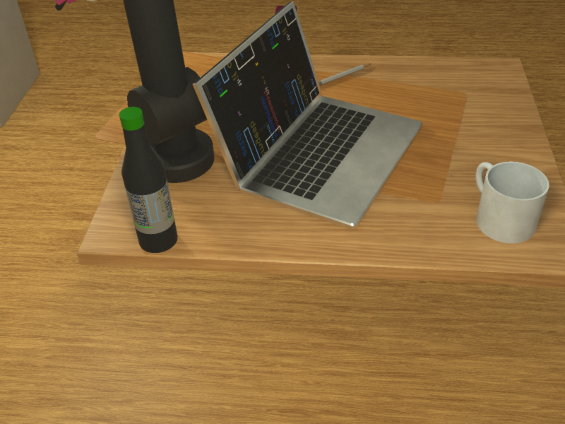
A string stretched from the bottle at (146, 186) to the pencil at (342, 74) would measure 59 cm.
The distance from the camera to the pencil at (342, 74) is 135 cm.
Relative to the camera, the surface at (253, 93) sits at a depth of 110 cm.
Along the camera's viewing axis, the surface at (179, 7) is 343 cm out.
